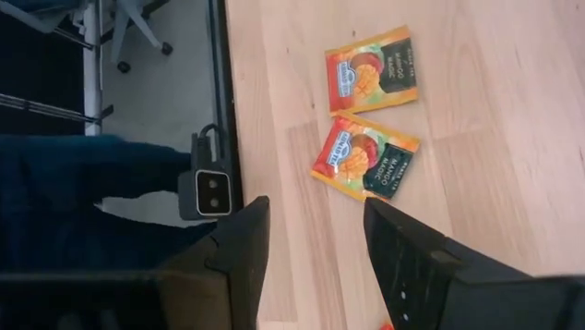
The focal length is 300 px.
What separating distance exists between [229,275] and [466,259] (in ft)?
0.17

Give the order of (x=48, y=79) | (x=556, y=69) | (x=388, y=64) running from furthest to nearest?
(x=48, y=79) → (x=388, y=64) → (x=556, y=69)

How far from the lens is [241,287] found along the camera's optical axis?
73 millimetres

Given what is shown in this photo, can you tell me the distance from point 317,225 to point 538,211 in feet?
0.53

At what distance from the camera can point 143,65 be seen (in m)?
1.79

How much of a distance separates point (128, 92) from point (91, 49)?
0.56 m

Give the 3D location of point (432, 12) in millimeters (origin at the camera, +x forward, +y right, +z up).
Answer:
(246, 116, 126)

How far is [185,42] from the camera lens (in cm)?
163.3

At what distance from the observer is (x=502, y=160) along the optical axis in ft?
0.70

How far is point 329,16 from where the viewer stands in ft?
0.96

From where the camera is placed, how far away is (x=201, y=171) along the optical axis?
0.28 metres

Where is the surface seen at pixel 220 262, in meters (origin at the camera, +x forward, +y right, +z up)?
(0.062, -0.015, -0.020)

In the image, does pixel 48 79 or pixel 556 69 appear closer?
pixel 556 69

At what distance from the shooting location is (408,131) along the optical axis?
24.5 cm

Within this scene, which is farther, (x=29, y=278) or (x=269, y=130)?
(x=269, y=130)

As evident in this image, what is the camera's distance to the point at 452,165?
0.743 ft

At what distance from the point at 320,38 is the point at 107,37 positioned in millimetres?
2278

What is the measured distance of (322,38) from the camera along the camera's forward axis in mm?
293

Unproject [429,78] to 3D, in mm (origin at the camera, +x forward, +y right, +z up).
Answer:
(242, 111, 70)

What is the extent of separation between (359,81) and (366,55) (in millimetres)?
25

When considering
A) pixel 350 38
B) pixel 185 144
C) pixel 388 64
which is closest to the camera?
pixel 388 64

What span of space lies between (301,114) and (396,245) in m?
0.22

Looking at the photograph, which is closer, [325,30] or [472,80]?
[472,80]
